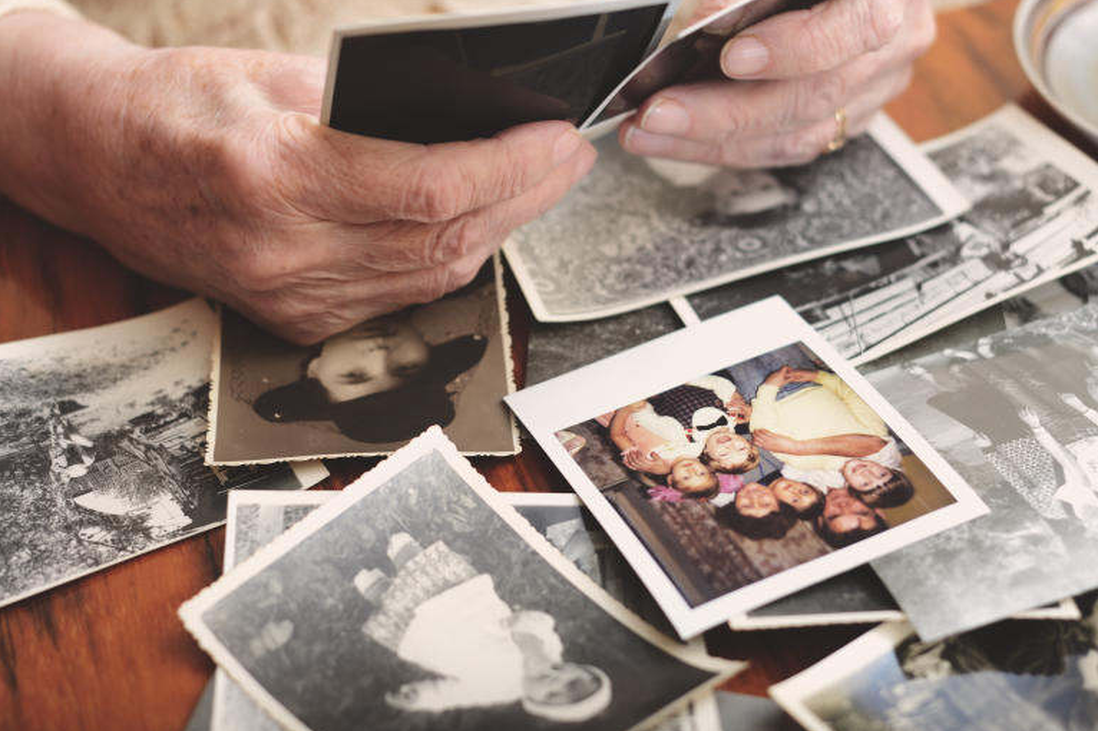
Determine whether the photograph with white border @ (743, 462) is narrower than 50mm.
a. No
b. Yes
a. No
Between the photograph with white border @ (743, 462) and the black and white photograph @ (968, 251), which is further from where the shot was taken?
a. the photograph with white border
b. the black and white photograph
b. the black and white photograph
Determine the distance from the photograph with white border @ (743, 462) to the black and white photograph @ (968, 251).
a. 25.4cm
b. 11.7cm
b. 11.7cm
